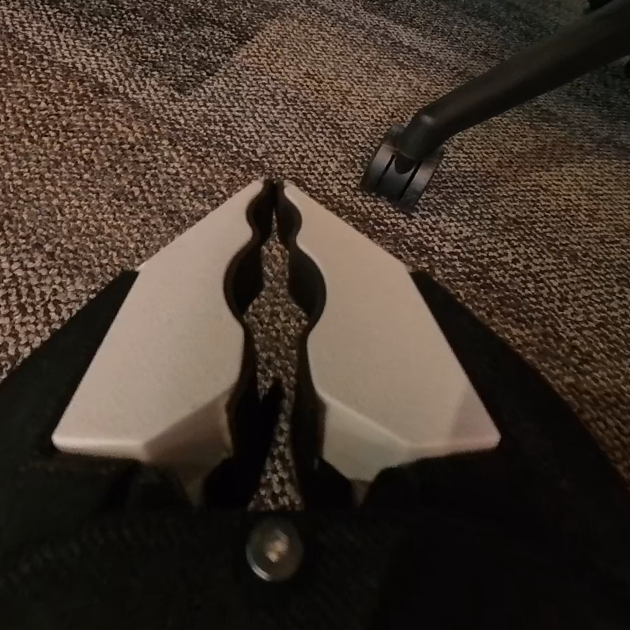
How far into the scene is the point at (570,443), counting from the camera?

roughly 7.2 centimetres

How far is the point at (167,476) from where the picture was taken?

roughly 6.4 centimetres

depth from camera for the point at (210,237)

roughly 10.3 centimetres

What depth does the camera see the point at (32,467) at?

roughly 6.3 centimetres

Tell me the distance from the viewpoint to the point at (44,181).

roughly 30.4 centimetres

